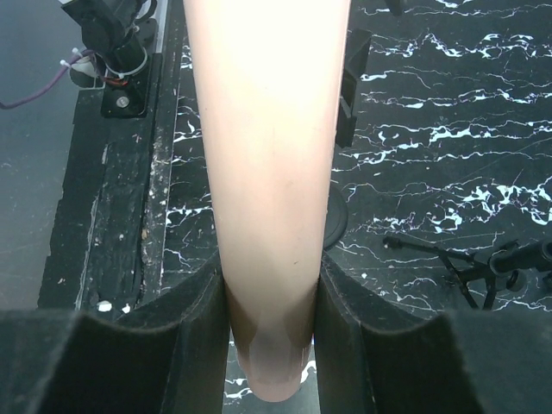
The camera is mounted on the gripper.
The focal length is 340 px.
whats closer to the camera the spot at pixel (256, 254) or the spot at pixel (523, 132)
(a) the spot at pixel (523, 132)
(b) the spot at pixel (256, 254)
-> (b) the spot at pixel (256, 254)
Could you tell me how far apart the spot at pixel (459, 61) and the spot at pixel (256, 254) really are?
(a) 36.5 inches
(b) 23.1 inches
-> (b) 23.1 inches
Does the spot at pixel (172, 390) lie beyond 1.2 inches of the camera?
(a) No
(b) Yes
-> (b) Yes
